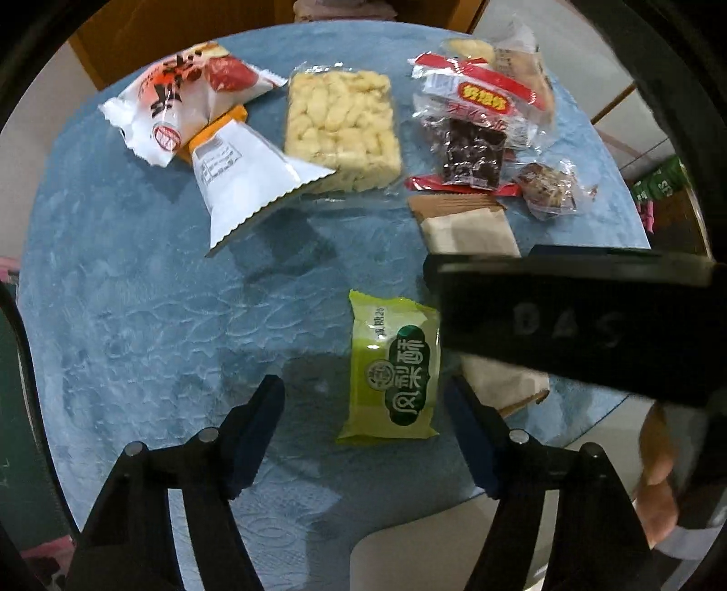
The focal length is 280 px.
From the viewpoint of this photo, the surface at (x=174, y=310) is 4.8 inches away.
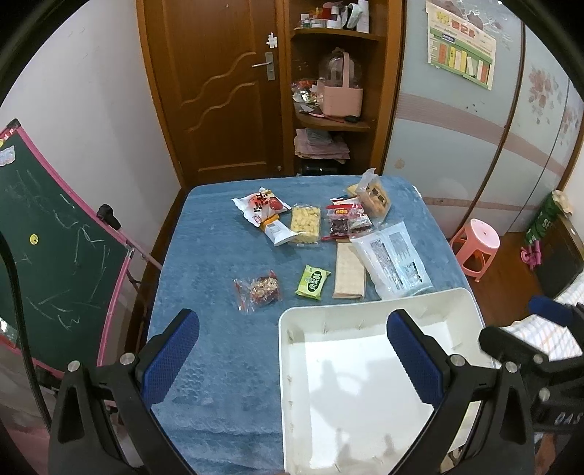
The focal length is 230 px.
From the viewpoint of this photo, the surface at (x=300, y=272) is 16.5 inches away.
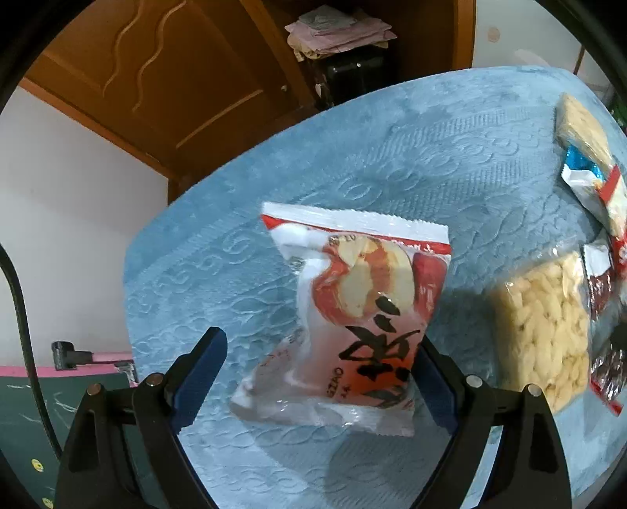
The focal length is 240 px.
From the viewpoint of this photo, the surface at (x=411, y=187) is 5.1 inches away.
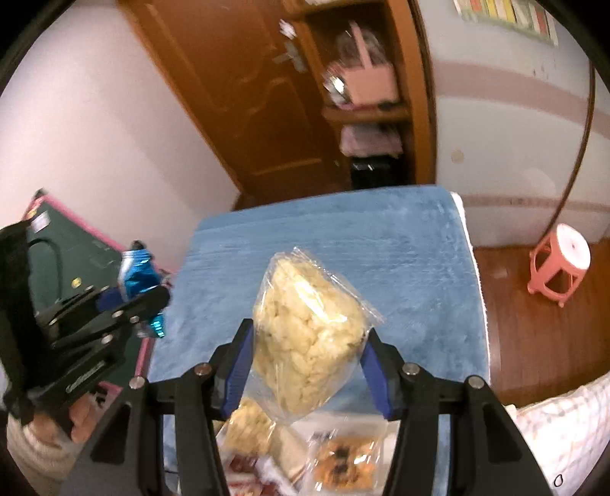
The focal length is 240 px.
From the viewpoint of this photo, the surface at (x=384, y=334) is 12.6 inches away.
